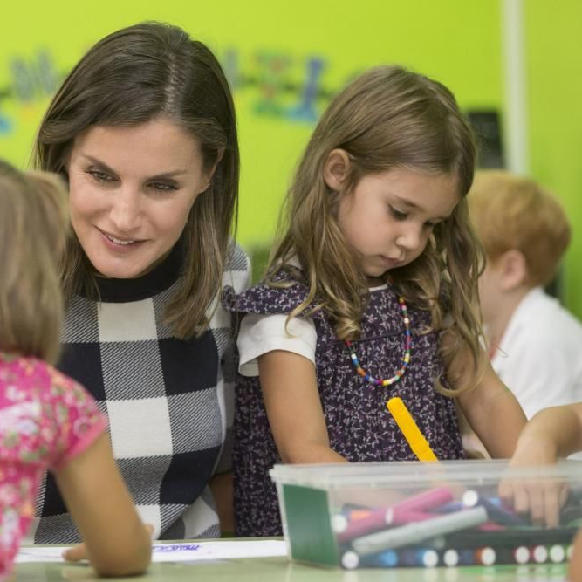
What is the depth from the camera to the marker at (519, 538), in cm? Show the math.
Opposite edges: (445, 540), (575, 536)
Real span across the view ≈ 12.7 cm
Span in pixels = √((575 - 445)² + (540 - 536)²) = 130 px
Focal length ≈ 3360 px
Depth = focal length · real span / span in pixels = 3360 · 12.7 / 130 = 328.2 cm
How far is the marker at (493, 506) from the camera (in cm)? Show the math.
Opposite edges: (464, 492), (524, 524)
Real span across the view ≈ 6.8 cm
Span in pixels = √((524 - 464)² + (524 - 492)²) = 68 px
Depth = focal length · real span / span in pixels = 3360 · 6.8 / 68 = 336.0 cm
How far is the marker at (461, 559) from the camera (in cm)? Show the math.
Opposite edges: (442, 558), (475, 558)
Real span across the view ≈ 3.2 cm
Span in pixels = 475 - 442 = 33 px
Depth = focal length · real span / span in pixels = 3360 · 3.2 / 33 = 325.8 cm
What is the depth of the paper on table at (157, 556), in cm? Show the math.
Opposite edges: (17, 556), (287, 548)
Real span across the view ≈ 27.7 cm
Span in pixels = √((287 - 17)² + (556 - 548)²) = 270 px
Depth = focal length · real span / span in pixels = 3360 · 27.7 / 270 = 344.7 cm
